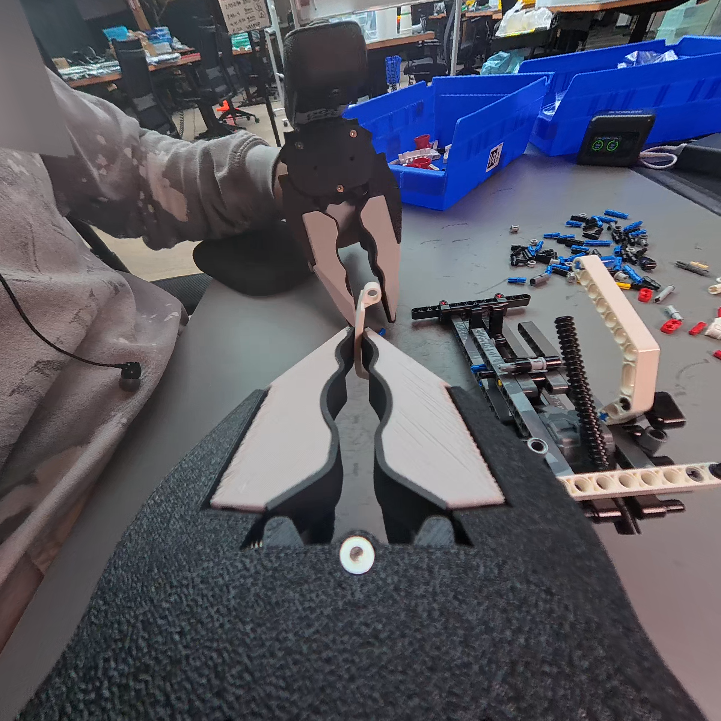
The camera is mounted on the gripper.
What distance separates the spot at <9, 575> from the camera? About 16.3 cm from the camera.
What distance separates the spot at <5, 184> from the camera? About 19.2 cm from the camera.
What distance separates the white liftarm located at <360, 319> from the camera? About 13.1 cm from the camera.
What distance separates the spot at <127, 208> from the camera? About 34.9 cm from the camera.
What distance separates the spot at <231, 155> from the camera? About 30.7 cm from the camera.
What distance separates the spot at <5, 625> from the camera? About 16.2 cm from the camera.
